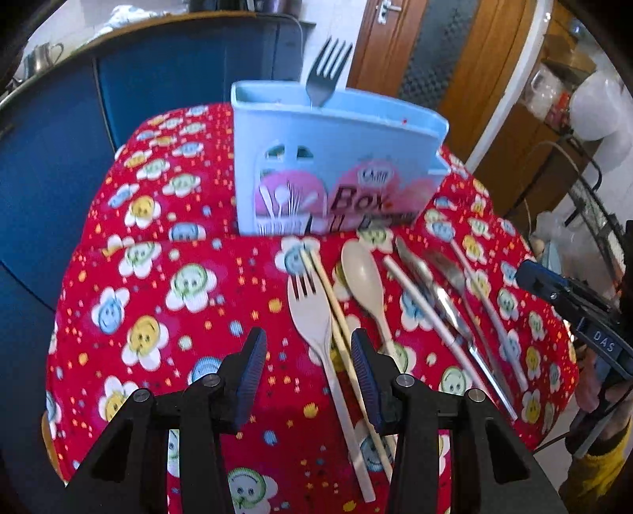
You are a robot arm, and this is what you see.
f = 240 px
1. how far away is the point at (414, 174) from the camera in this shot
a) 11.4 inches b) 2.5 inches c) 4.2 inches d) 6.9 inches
d
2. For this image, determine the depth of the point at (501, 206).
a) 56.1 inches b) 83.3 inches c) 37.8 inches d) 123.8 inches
c
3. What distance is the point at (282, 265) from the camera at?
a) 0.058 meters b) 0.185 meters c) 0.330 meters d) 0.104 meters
b
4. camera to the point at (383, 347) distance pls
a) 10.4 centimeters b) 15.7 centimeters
b
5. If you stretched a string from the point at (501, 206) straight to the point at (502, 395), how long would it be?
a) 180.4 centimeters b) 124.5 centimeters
b
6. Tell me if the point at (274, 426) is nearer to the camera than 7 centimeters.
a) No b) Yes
a
